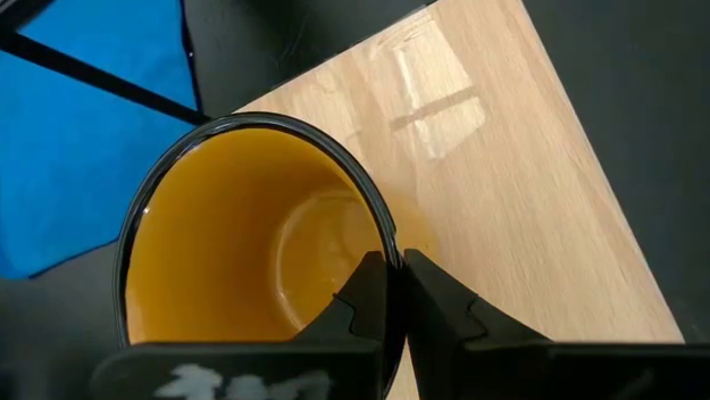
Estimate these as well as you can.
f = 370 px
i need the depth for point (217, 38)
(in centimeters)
31.7 cm
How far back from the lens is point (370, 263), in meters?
0.095 m
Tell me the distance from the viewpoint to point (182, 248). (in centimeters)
12.9 cm
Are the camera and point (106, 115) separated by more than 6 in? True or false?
true
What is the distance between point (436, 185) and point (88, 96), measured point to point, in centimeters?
36.5 cm
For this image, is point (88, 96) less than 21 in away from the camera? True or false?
true
